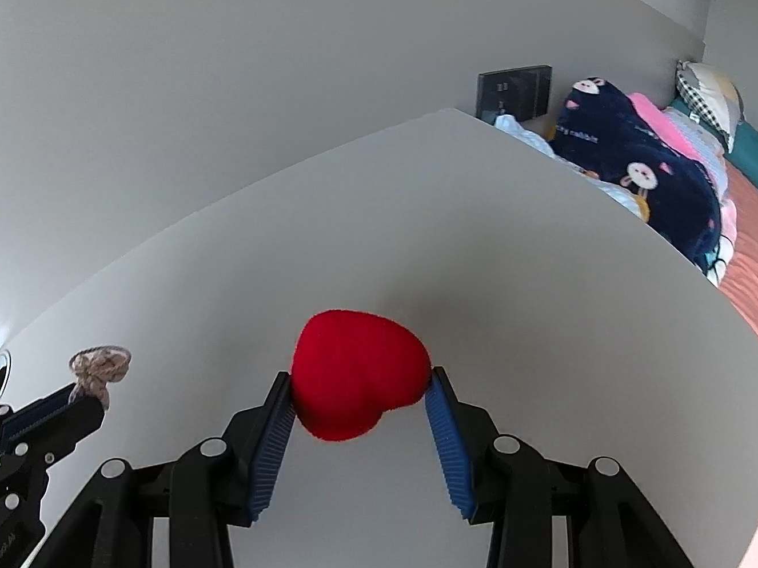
object width the red heart-shaped cushion:
4.5 centimeters
which farther the red heart-shaped cushion or the dark blue rabbit-print blanket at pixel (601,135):
The dark blue rabbit-print blanket
Euclidean distance the red heart-shaped cushion at pixel (356,364) to the dark blue rabbit-print blanket at pixel (601,135):
48.7 centimeters
